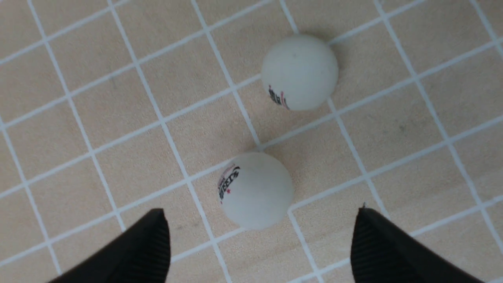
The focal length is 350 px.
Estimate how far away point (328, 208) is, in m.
0.201
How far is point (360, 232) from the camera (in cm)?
11.0
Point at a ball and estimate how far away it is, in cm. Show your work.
Pixel: (299, 74)
Edges: (261, 72), (338, 72)
Span in pixels = 338 - 261 = 77 px
Physical span ≈ 3.8 cm
Distance from the camera = focal length * physical span / span in pixels = 350 * 3.8 / 77 = 17.3 cm
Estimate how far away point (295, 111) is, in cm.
20.5
